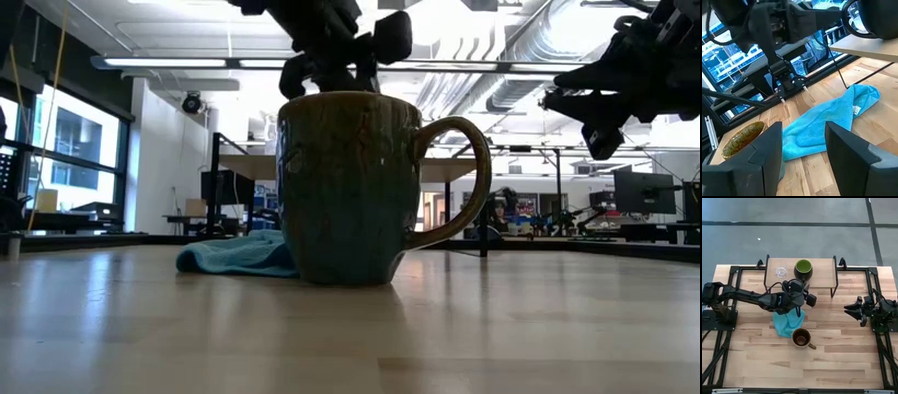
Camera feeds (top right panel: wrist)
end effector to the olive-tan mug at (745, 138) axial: 242 mm
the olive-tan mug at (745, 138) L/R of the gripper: Left
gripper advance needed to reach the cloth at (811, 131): 279 mm
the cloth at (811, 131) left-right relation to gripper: Right
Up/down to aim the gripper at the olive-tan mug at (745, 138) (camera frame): Down
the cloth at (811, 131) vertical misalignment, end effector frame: 172 mm down
